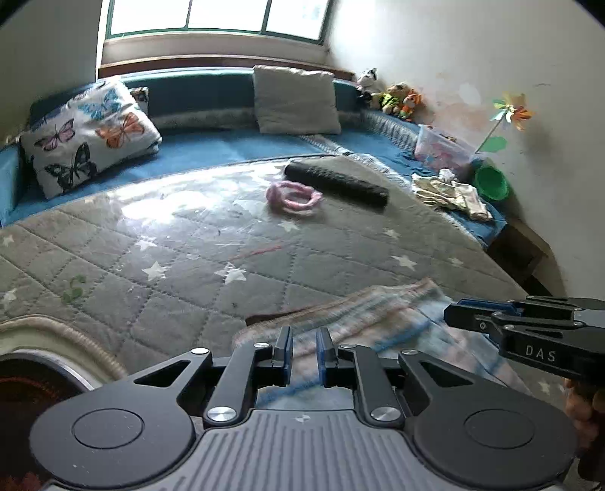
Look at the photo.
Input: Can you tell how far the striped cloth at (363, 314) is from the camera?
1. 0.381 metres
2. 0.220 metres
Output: 2. 0.220 metres
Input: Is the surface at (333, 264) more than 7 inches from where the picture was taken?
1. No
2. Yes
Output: 2. Yes
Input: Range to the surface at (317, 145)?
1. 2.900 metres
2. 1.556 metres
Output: 2. 1.556 metres
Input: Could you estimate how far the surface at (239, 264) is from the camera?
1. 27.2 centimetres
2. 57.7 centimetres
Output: 1. 27.2 centimetres
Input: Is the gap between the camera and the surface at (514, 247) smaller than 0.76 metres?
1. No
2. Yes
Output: 1. No
